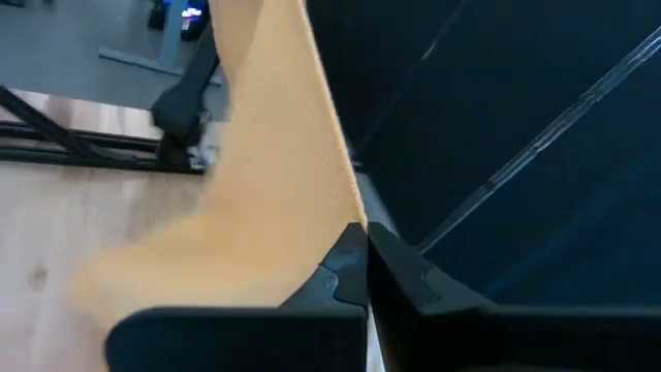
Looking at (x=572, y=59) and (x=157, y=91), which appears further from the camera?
(x=157, y=91)

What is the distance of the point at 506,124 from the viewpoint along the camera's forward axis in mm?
1480

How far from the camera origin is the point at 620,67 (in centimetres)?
118.1

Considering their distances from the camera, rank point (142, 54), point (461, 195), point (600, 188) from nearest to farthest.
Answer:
point (600, 188), point (461, 195), point (142, 54)

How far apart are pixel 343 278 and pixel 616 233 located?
1506mm

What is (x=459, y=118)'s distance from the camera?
1675 mm

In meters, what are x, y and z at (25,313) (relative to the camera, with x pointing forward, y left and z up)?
(0.418, 0.383, -0.159)

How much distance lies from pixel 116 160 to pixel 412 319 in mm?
683

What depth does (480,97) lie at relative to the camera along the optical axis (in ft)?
5.19

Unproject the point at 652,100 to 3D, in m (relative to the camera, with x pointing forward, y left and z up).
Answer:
(1.111, -1.079, 0.289)

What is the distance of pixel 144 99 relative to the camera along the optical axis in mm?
1850

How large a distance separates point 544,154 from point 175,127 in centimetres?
138.5

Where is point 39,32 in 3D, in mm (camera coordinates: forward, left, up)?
(1825, 1595, 851)

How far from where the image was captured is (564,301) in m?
1.30

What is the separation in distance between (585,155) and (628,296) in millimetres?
512

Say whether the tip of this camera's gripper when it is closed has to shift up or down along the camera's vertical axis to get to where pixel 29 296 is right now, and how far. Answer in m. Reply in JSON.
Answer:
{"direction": "down", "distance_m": 0.123}

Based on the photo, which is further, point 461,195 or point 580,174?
point 461,195

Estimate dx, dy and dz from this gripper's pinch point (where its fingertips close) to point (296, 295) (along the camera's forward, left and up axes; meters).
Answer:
(-0.046, 0.017, -0.002)

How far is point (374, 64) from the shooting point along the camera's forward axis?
217.8cm

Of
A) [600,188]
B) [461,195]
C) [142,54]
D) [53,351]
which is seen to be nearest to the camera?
[53,351]

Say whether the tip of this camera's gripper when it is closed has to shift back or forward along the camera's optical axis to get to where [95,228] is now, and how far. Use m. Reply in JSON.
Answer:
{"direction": "forward", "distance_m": 0.416}

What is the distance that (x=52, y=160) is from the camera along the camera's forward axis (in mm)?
556

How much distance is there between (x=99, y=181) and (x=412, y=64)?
175.5cm

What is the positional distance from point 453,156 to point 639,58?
2.487 ft

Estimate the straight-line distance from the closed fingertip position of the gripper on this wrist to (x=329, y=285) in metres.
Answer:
0.04

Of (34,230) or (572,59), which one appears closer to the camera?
(34,230)

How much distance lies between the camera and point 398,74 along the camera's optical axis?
201.5 centimetres
